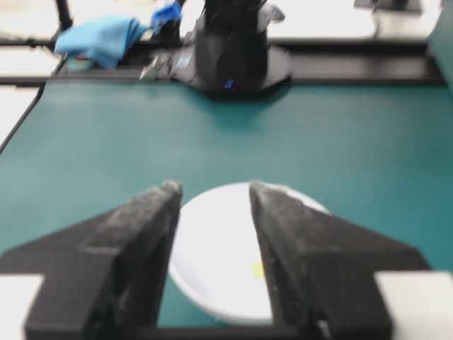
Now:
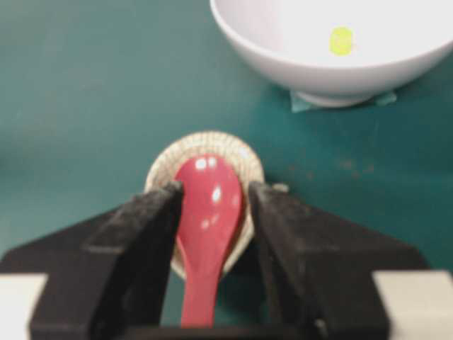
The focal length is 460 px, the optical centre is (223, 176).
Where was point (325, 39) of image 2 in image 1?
[245, 264]
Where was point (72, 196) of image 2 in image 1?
out of view
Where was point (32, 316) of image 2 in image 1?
on the gripper
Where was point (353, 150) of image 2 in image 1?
out of view
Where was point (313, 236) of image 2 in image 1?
on the gripper
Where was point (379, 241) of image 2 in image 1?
on the gripper
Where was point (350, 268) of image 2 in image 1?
on the gripper
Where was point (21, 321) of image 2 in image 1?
on the gripper
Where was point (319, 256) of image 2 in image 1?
on the gripper
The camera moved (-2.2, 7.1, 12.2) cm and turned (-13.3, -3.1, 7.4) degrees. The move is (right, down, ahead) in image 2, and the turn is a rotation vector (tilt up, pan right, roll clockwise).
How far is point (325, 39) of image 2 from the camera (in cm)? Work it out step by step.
In image 1: (245, 264)
Lens distortion: small
With the camera's turn undone = (245, 264) rotated by (13.3, 3.1, -7.4) degrees = (274, 151)
Disparity in y = 151 - 39 = 112 px
Pixels from centre = 151 - 176 = -25 px
Depth = (focal length * move down - pixels from centre * move ahead) / disparity = (460 * 7.1 - (-25) * 12.2) / 112 = (3266 - (-305)) / 112 = 3571 / 112 = 31.9 cm
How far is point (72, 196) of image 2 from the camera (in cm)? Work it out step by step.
In image 1: out of view, so can't triangulate
Depth by eye ≈ 27.6 cm
